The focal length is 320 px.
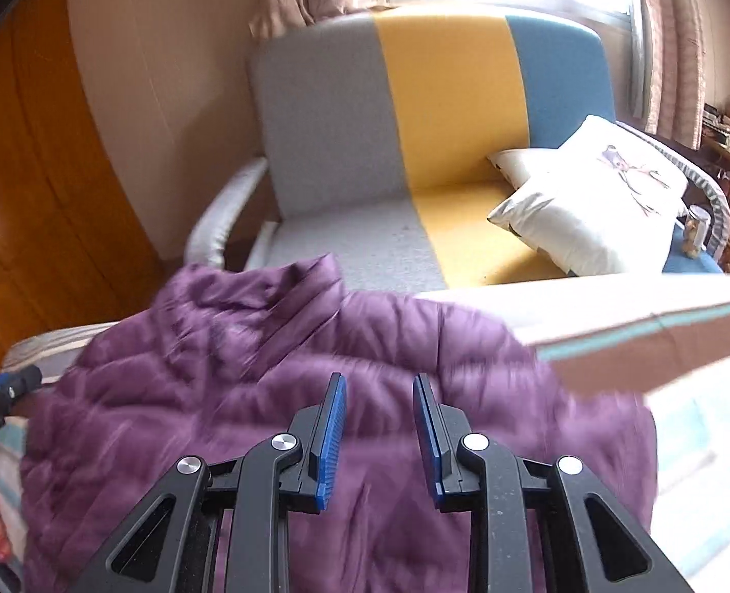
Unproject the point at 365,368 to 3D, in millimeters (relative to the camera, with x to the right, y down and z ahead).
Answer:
(0, 42, 182)

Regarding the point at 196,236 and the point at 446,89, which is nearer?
the point at 196,236

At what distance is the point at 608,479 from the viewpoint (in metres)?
0.10

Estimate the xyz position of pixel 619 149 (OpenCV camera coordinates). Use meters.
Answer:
(0.522, -0.312, 0.440)

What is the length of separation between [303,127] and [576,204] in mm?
672

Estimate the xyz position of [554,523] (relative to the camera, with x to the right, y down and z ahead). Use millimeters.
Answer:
(42, 51, 48)

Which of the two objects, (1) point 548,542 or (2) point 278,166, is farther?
(2) point 278,166

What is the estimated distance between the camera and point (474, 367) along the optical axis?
16.6 cm

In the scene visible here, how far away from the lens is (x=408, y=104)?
699 mm

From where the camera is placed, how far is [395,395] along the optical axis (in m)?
0.17

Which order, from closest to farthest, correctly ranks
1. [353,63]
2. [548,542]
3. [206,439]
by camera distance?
[548,542]
[206,439]
[353,63]

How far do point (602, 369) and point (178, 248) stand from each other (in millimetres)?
1655

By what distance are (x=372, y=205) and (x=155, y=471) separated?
76.3 centimetres

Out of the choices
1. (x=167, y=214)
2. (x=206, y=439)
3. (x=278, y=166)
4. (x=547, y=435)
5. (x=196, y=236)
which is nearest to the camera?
(x=547, y=435)

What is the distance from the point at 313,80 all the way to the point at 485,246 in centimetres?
60.1

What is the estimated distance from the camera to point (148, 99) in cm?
87.0

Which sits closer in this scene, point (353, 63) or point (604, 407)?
point (604, 407)

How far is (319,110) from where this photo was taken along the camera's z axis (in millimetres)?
715

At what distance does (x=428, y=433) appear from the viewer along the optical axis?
82 millimetres

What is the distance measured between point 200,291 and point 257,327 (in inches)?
3.23

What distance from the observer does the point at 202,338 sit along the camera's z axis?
21.9cm

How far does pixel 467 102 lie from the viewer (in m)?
0.68

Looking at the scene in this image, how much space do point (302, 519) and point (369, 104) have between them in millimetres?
837
